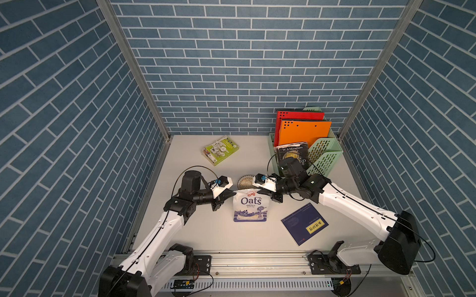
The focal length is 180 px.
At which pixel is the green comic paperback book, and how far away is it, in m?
(215, 152), 1.107 m
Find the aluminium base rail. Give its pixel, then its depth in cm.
(227, 266), 76.4 cm
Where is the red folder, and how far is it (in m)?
(281, 115), 0.935 m
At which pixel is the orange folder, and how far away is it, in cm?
(290, 131), 90.4 cm
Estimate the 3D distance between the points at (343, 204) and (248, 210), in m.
0.415
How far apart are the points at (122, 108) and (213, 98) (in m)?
0.443
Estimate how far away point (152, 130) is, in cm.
109.1
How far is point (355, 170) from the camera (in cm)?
112.5
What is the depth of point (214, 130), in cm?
123.9
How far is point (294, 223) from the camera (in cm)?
85.6
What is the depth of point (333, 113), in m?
1.135
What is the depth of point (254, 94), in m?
1.026
